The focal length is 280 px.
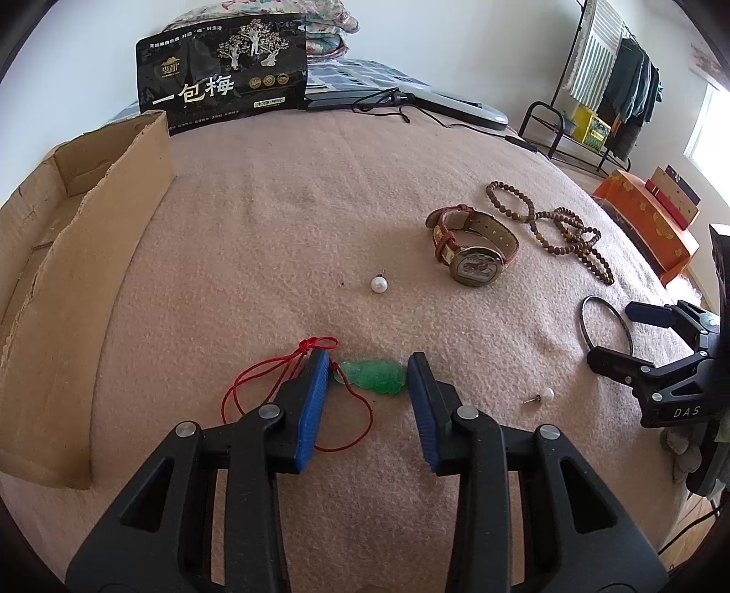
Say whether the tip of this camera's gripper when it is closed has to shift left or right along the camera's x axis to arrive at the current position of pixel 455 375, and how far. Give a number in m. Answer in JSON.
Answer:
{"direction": "right", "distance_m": 0.042}

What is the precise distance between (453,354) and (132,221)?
0.203 meters

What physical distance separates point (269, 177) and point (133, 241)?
0.118 metres

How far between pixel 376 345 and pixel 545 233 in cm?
20.4

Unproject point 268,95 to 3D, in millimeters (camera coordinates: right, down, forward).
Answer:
(-134, -265, 305)

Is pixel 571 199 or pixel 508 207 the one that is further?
pixel 571 199

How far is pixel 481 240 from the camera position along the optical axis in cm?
19.1

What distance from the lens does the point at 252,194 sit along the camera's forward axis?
0.618ft

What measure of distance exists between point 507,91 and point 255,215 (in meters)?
2.177

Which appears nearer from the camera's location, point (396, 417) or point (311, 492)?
point (311, 492)

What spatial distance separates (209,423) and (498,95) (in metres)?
2.248

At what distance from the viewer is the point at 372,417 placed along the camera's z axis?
10.7cm

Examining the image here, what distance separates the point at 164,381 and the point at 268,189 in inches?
5.99

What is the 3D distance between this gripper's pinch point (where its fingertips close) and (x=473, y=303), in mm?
71

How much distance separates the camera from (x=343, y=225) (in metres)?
0.179

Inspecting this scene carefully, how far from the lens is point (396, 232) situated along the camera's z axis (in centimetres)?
18.2

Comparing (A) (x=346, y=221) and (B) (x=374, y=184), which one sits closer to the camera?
(A) (x=346, y=221)

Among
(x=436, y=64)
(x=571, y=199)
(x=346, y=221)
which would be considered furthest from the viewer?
(x=436, y=64)

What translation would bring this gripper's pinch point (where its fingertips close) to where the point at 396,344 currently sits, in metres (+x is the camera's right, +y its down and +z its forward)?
(0.014, -0.008, 0.000)

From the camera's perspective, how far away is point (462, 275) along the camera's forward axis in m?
0.161

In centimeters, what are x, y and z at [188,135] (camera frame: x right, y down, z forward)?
(-22.2, -19.1, 26.2)

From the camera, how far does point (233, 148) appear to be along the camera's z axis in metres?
0.237

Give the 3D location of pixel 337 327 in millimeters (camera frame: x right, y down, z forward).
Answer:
(-14, 19, 131)

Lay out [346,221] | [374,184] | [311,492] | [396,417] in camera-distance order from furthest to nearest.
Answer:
[374,184]
[346,221]
[396,417]
[311,492]

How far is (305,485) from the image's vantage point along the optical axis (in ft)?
0.279

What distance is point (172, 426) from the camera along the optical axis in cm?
8.7

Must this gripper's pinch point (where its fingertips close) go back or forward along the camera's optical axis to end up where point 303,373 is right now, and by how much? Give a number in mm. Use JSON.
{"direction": "back", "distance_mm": 34}
